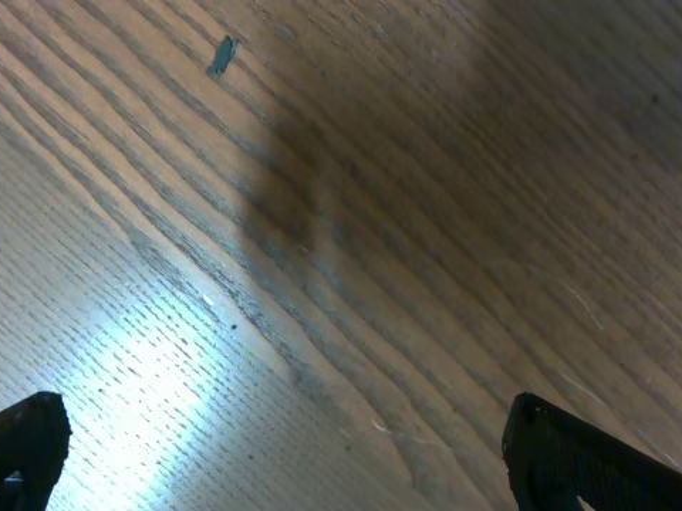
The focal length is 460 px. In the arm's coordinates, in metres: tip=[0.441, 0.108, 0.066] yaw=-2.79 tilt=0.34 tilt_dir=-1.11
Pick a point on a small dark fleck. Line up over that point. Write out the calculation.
Small dark fleck: at (228, 44)
Spot straight below the gripper: (282, 320)
Error right in the picture ≈ -0.021 m
Error up in the picture ≈ 0.100 m
Picture right, in the arm's axes = (cos(yaw), sin(yaw)) = (cos(-2.79), sin(-2.79)) = (-0.939, -0.344)
Picture up, in the arm's axes = (-sin(yaw), cos(yaw)) = (0.344, -0.939)
Move = error right × picture right + error up × picture up = -0.021 × (-0.939, -0.344) + 0.100 × (0.344, -0.939) = (0.054, -0.087) m
Target = tip + move = (0.441, 0.108) + (0.054, -0.087) = (0.495, 0.021) m
Distance to move = √(0.054² + (-0.087)²) = 0.102 m
Lined up to begin with (within 0.02 m)? 0.102 ≥ 0.02, so no
